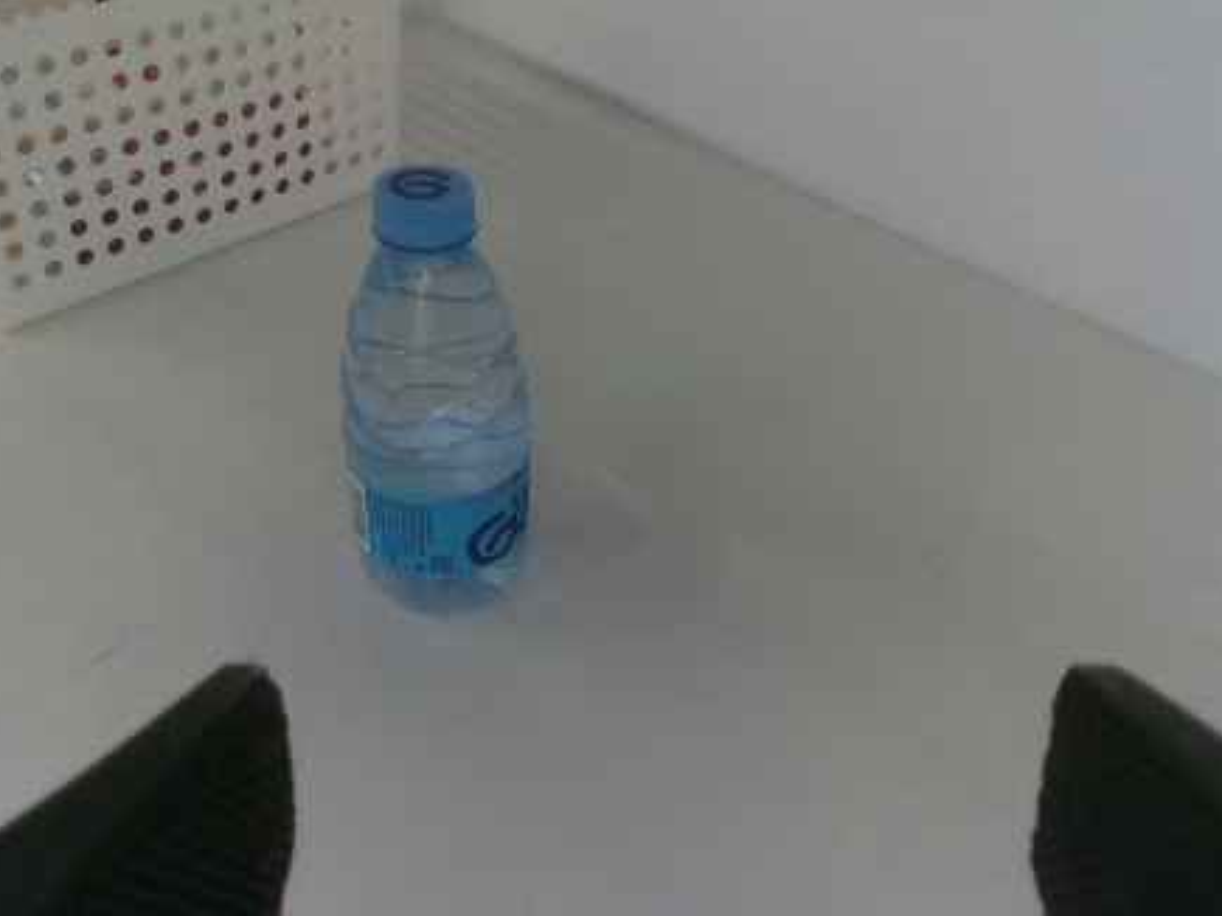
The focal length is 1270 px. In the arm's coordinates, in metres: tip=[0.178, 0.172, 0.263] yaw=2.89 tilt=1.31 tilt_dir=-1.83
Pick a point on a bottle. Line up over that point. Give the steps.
Bottle: pixel (436, 411)
Spot straight below the gripper: below the image
Error right in the image: about -0.056 m
Error up in the image: about 0.256 m
Image right, in the arm's axes = (cos(yaw), sin(yaw)) = (cos(2.89), sin(2.89)) = (-0.969, 0.249)
Image up, in the arm's axes = (-sin(yaw), cos(yaw)) = (-0.249, -0.969)
Move = error right * image right + error up * image up = -0.056 * (-0.969, 0.249) + 0.256 * (-0.249, -0.969) = (-0.009, -0.262) m
Target = tip + move = (0.178, 0.172) + (-0.009, -0.262) = (0.169, -0.090) m
Distance to move = sqrt((-0.009)^2 + (-0.262)^2) = 0.262 m
Lined up before moving (within 0.02 m)? 0.262 >= 0.02, so no
